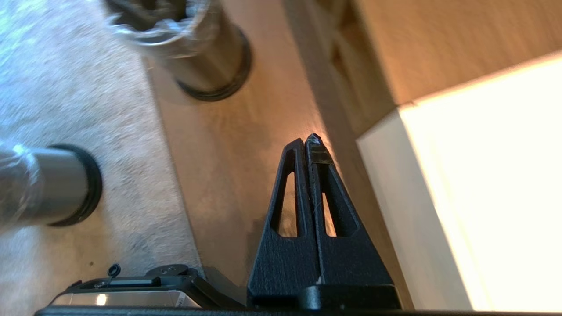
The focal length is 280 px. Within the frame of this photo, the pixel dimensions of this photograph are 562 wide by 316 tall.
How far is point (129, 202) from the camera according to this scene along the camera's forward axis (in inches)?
30.30

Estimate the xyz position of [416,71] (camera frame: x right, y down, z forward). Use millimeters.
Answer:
(170, -109, 347)

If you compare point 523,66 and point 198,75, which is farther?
point 198,75

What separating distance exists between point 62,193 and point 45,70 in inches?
15.60

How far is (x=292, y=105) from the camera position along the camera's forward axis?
77.0 centimetres

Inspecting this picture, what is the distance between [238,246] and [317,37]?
0.610 metres

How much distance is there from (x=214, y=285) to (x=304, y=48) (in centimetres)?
68.9

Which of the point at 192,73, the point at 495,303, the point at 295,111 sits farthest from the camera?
the point at 295,111

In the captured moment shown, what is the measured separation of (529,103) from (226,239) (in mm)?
678

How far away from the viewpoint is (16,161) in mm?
565

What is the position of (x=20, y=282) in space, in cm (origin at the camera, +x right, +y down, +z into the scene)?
(-70.4, 33.7, 76.5)

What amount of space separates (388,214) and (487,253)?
0.226 meters

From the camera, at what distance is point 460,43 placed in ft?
1.137

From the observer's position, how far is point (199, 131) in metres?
0.778

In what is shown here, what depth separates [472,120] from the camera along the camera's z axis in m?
0.342

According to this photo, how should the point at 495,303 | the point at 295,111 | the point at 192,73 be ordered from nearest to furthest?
1. the point at 495,303
2. the point at 192,73
3. the point at 295,111

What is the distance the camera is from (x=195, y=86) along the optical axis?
2.345ft

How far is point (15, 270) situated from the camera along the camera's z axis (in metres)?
0.768

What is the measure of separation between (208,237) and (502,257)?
63.4cm

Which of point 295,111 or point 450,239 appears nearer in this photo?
point 450,239

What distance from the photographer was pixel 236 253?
29.69 inches

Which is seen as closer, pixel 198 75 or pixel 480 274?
pixel 480 274

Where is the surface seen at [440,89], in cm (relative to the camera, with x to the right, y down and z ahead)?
(20.0, -8.6, 34.5)
